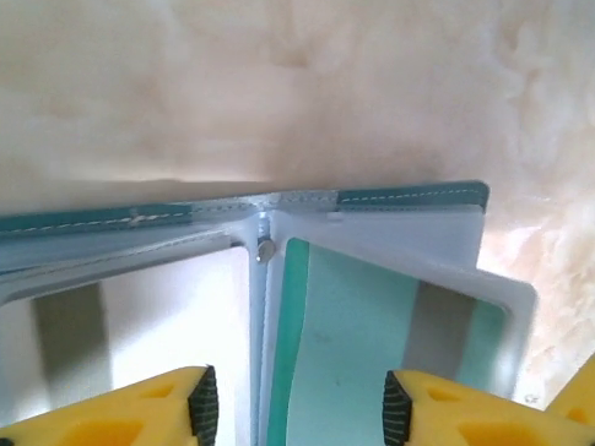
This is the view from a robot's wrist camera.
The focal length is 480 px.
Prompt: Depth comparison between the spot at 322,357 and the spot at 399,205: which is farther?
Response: the spot at 399,205

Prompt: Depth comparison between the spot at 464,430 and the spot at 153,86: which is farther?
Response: the spot at 153,86

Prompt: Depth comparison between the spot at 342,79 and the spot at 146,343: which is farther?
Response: the spot at 342,79

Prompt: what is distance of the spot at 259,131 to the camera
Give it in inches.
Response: approximately 4.8 inches

